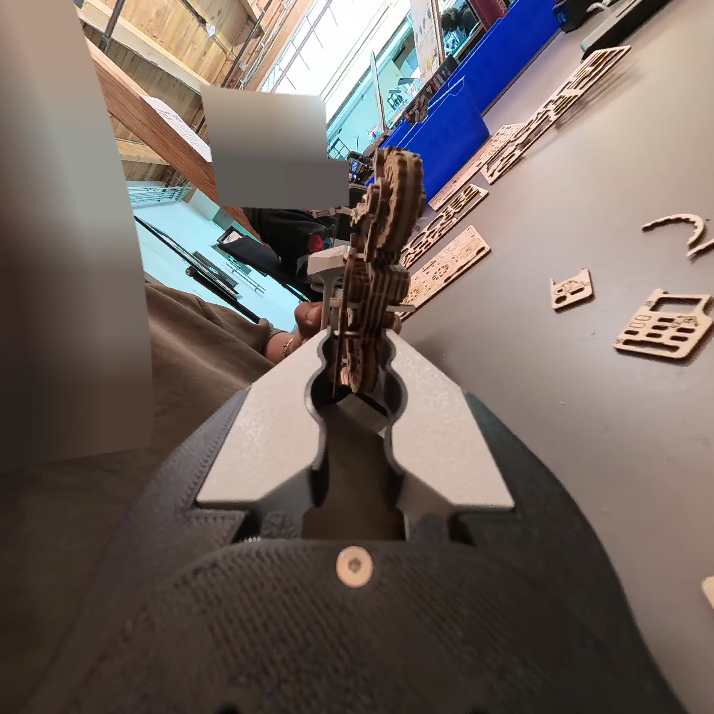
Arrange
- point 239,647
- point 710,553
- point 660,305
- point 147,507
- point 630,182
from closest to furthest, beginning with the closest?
point 239,647, point 147,507, point 710,553, point 660,305, point 630,182

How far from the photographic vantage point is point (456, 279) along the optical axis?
32.6cm

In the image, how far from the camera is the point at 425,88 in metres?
0.93

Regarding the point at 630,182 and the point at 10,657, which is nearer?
the point at 10,657

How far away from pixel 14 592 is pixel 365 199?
21.9 centimetres

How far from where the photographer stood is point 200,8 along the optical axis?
3.59 meters

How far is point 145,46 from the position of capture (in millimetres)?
3056

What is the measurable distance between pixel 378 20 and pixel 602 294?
21.728 feet

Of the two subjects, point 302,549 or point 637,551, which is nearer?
point 302,549

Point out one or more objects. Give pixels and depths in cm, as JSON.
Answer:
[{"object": "model", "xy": [386, 215], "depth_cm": 11.9}]

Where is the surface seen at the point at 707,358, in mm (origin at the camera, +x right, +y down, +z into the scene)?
(142, 0, 123)

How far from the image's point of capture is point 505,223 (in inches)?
12.58

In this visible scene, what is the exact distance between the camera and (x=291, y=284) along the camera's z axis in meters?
1.25

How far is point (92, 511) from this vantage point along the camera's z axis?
153 mm

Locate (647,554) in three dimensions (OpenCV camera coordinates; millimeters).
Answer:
(99, 67, 103)

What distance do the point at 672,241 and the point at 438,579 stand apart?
0.721 ft

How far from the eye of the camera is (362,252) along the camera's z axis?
13.9 cm

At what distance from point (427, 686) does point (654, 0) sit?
2.087ft
